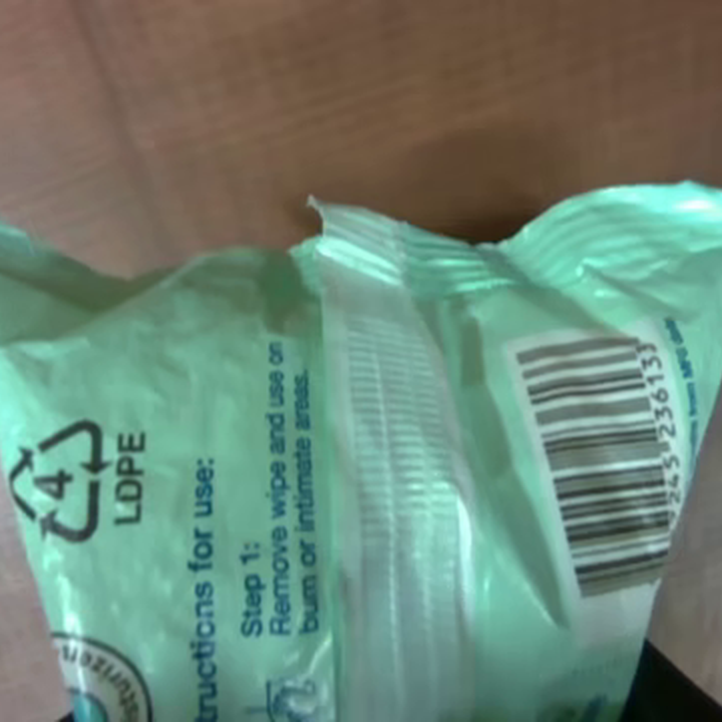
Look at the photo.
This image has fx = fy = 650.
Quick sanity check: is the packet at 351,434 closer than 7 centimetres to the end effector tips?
yes

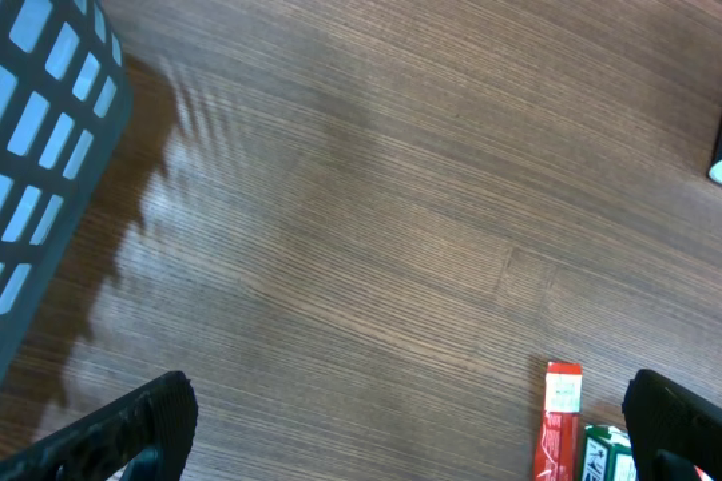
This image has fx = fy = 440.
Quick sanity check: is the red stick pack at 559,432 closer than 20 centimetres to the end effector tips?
no

